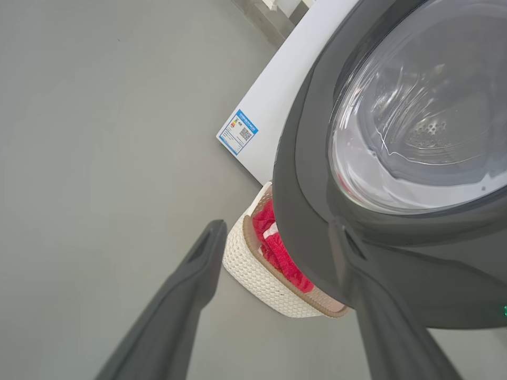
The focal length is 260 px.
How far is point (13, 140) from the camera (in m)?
0.41
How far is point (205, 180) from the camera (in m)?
0.63
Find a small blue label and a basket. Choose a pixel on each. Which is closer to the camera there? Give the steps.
Small blue label: at (238, 132), depth ≈ 65.2 cm
Basket: at (297, 304), depth ≈ 48.7 cm
Compare the depths: 48.7 < 65.2
Closer to the camera: basket
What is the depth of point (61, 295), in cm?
36.1
